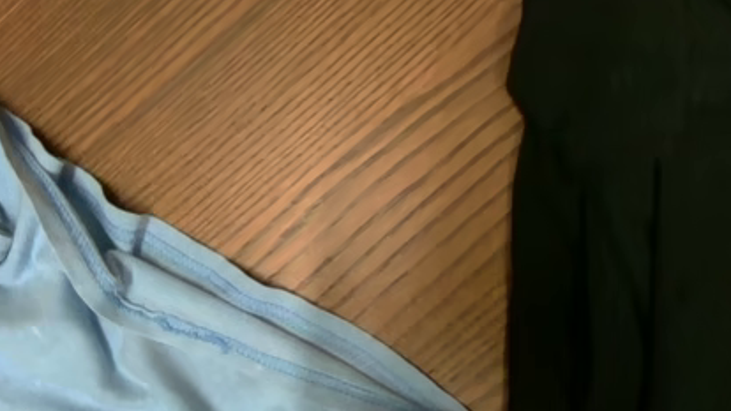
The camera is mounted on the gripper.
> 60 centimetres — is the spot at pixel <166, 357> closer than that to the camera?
Yes.
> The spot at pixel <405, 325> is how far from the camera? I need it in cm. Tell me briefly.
From the viewpoint of this photo, the spot at pixel <405, 325> is 27.0 centimetres away.
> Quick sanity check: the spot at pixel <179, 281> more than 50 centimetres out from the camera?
No.
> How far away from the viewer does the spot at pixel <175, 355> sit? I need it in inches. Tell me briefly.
From where the picture was taken, the spot at pixel <175, 355> is about 10.8 inches away.
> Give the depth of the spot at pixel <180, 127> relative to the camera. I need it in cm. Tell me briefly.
The distance from the camera to the spot at pixel <180, 127> is 28.1 centimetres.
